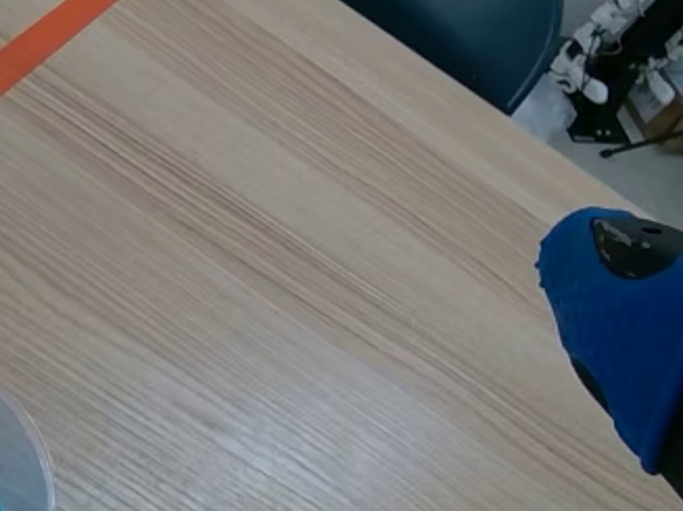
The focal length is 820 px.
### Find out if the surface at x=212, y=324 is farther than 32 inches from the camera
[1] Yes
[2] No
[2] No

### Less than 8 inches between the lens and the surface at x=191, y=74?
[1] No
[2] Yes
[1] No

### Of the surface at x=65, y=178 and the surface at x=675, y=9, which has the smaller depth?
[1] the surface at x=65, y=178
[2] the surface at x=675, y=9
[1] the surface at x=65, y=178

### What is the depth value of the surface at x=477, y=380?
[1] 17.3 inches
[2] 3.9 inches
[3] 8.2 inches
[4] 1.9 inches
[1] 17.3 inches

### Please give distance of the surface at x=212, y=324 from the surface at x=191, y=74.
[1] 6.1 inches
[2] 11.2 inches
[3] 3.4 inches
[1] 6.1 inches

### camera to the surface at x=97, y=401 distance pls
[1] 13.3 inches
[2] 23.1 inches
[1] 13.3 inches

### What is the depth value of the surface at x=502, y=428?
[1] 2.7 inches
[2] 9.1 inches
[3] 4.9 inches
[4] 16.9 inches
[4] 16.9 inches

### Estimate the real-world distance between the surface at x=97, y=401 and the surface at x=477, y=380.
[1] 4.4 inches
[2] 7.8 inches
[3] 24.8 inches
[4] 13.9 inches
[2] 7.8 inches

